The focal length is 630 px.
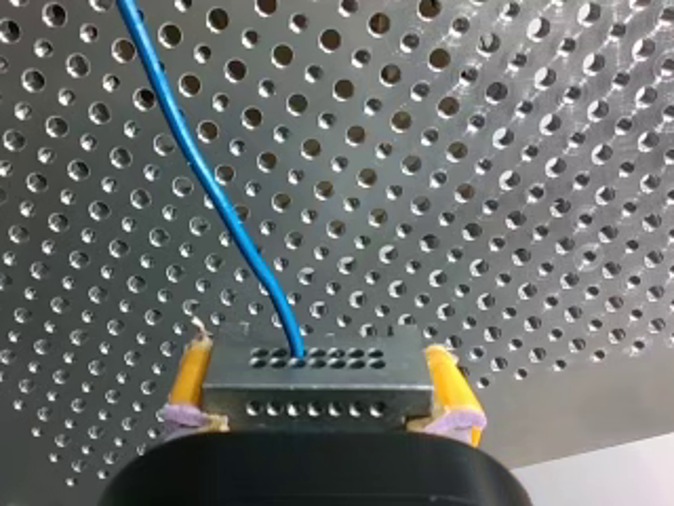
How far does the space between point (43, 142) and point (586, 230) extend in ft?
0.811

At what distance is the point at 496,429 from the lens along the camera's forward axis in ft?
1.170

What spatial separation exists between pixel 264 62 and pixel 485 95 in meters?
0.093

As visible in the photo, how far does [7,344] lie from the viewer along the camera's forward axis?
0.315 meters

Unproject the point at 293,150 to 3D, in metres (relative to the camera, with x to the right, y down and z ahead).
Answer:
(-0.019, -0.044, 0.277)

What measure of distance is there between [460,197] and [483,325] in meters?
0.072

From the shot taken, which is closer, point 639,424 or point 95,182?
point 95,182

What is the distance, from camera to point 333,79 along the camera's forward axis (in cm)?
26.4

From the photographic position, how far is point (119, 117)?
266 mm

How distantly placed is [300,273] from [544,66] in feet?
0.458

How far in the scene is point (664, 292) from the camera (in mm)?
320

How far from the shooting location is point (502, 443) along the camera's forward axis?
1.187ft

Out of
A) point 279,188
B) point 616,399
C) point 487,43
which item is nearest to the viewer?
point 487,43

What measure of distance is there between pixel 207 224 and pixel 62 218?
0.067 metres

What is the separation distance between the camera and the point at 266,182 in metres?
0.283

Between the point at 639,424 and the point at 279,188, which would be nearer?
the point at 279,188

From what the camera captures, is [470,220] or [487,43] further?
[470,220]

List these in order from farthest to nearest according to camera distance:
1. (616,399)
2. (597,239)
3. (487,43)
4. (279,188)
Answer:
(616,399), (597,239), (279,188), (487,43)

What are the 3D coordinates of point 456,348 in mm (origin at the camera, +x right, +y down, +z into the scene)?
(61, 50, 330)

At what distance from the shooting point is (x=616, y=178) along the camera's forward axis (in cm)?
29.1

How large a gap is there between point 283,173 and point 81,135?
0.288 feet

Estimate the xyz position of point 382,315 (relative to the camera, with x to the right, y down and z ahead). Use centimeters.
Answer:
(2.3, 3.1, 32.0)

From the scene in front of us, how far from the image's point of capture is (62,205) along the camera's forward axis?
283mm
